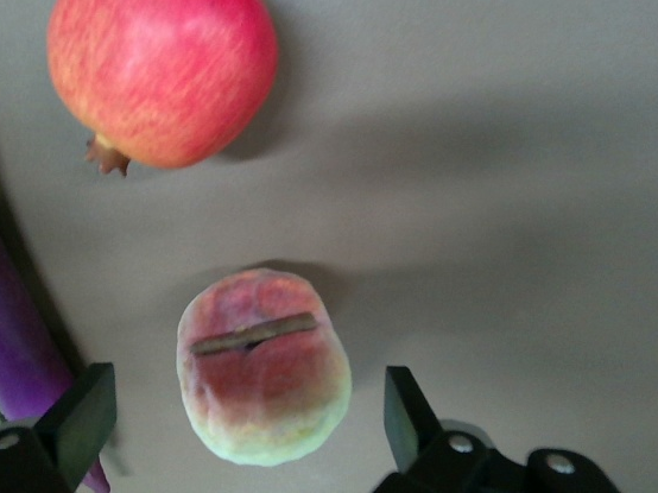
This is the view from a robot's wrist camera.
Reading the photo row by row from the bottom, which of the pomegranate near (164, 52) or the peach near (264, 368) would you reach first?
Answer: the peach
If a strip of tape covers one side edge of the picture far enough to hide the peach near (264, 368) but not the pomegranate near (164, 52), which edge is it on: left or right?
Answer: right
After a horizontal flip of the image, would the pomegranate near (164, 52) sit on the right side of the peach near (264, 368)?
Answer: yes
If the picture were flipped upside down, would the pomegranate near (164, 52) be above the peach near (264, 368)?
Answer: no
